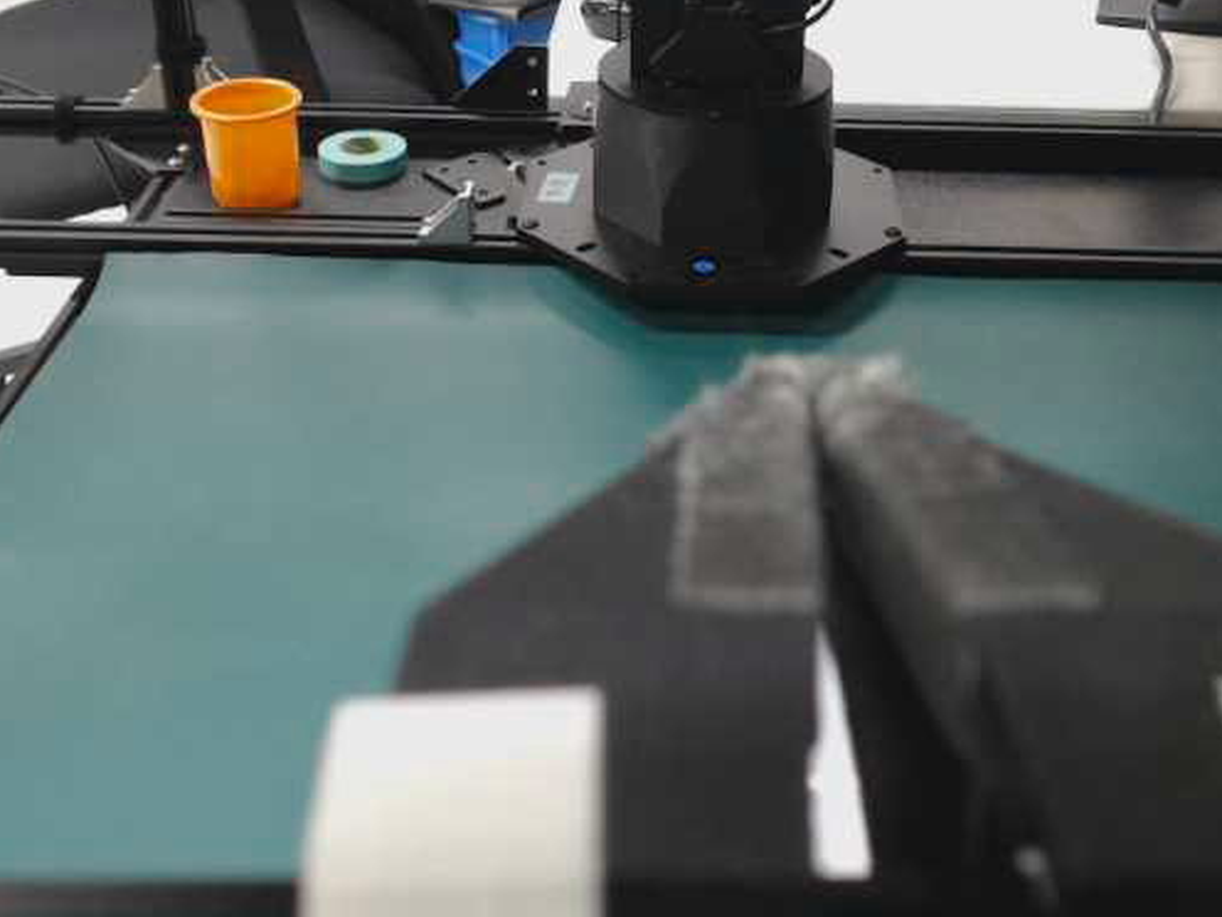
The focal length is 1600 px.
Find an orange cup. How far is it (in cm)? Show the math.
Pixel: (250, 141)
Edge pixels: (203, 144), (299, 144)
Span in the image = 299 - 203 = 96 px
Actual span ≈ 5.1 cm
Distance = focal length * actual span / span in the image = 1600 * 5.1 / 96 = 85.0 cm
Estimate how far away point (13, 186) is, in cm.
164.5
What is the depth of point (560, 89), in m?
1.065
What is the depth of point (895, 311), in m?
0.797
